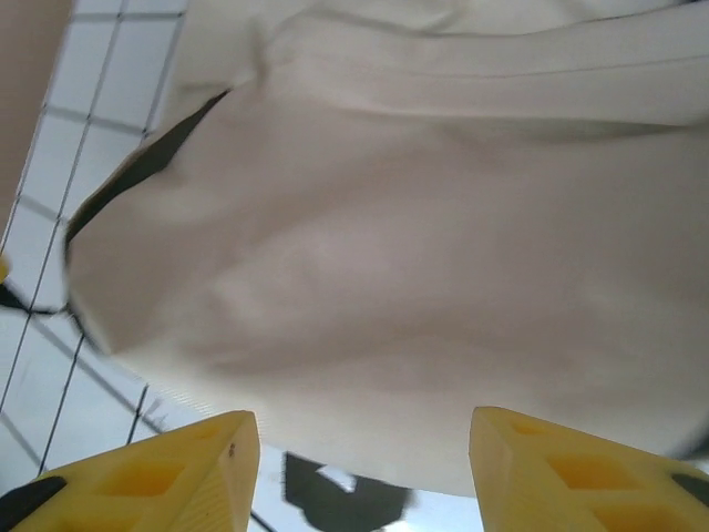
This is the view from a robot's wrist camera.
In camera coordinates, the spot at pixel (229,38) has a depth of 28.9 cm.
In camera coordinates, the bag seen at (421,255) has a depth of 17.7 cm.
In camera coordinates, the spot at pixel (206,429) has a depth of 8.1 cm.
In camera coordinates, the spot at pixel (53,282) has a depth of 40.8 cm.
In camera coordinates, the spot at pixel (308,100) has a depth of 23.1 cm.
In camera coordinates, the spot at pixel (389,194) has a depth of 19.2 cm.
The direct distance between the spot at pixel (53,282) and the bag seen at (421,255) works out to 38.7 cm.
Comparing the spot at pixel (286,106) and the spot at pixel (371,142), the more distant object is the spot at pixel (286,106).
